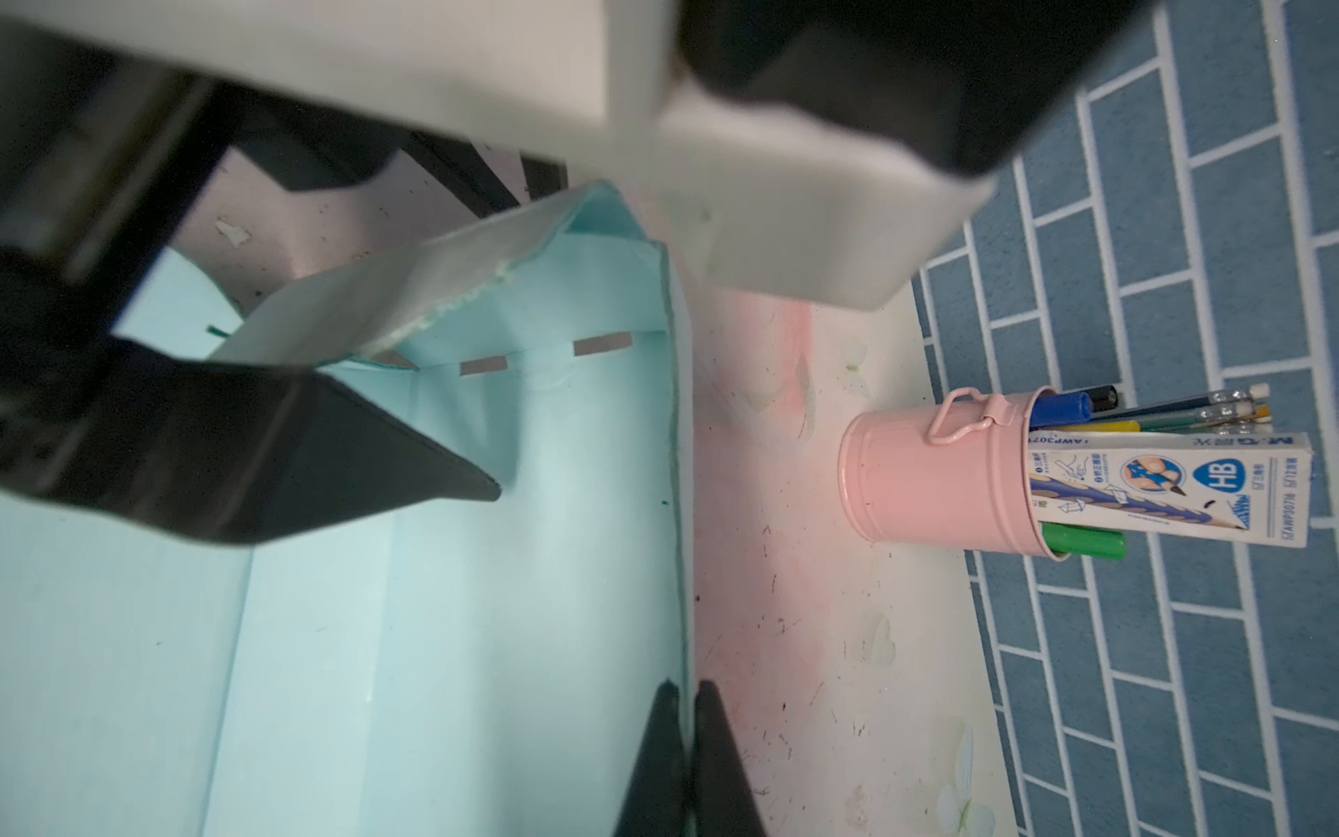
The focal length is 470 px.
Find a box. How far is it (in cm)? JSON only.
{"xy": [1197, 486], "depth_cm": 23.4}
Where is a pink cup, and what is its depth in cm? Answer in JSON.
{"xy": [932, 469], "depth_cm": 29.5}
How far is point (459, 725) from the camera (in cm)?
14.6
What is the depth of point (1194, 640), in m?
0.350
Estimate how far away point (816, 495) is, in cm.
33.3
